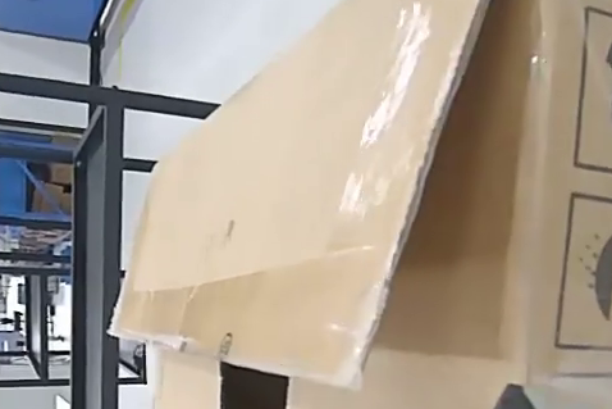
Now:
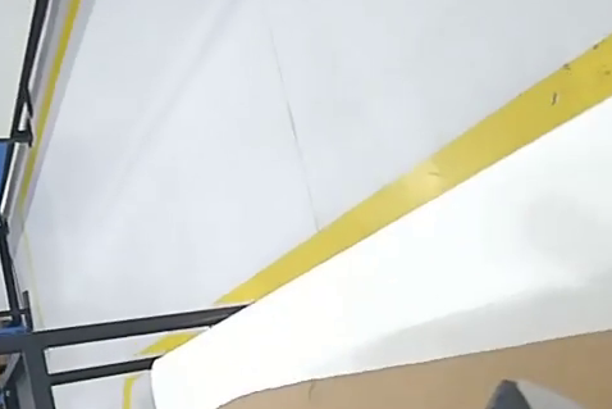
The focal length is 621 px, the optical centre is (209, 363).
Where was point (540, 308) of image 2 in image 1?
hidden
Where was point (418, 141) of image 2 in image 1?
hidden
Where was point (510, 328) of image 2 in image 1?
hidden
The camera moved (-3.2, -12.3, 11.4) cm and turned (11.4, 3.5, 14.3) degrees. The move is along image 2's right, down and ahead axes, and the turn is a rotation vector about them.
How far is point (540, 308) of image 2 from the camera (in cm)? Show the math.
In image 1: hidden, so can't triangulate
Depth ≈ 24.1 cm
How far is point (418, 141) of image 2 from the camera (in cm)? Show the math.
In image 1: hidden, so can't triangulate
Depth ≈ 101.9 cm
